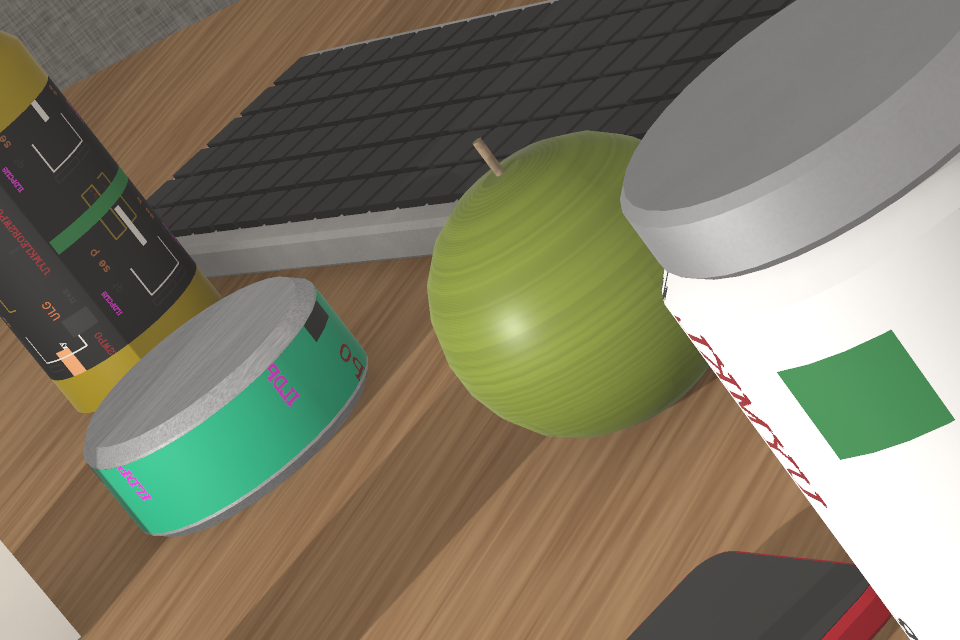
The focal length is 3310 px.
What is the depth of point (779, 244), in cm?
53.5
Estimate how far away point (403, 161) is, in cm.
107.9
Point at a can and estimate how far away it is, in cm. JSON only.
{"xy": [226, 407], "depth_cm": 93.7}
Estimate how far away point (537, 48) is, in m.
1.091
